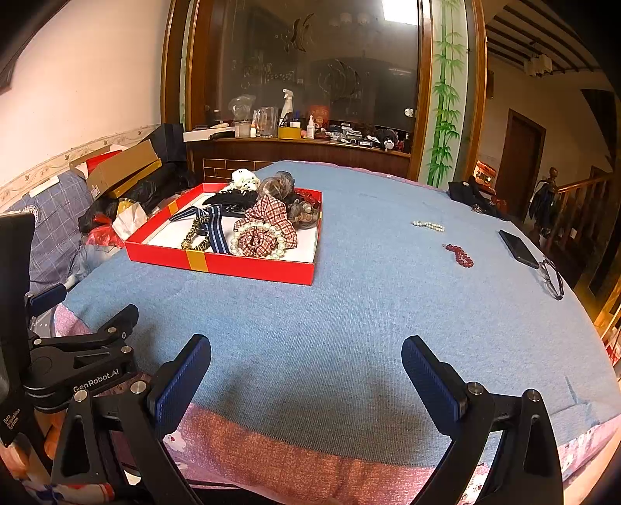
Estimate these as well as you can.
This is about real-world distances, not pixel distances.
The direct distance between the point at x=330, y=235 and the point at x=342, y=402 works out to 266 mm.
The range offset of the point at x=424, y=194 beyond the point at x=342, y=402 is 511 mm.
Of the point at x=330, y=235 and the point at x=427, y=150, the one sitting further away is the point at x=427, y=150.
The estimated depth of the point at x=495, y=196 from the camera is 3167 mm.
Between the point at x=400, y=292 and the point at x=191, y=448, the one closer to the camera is the point at x=191, y=448.
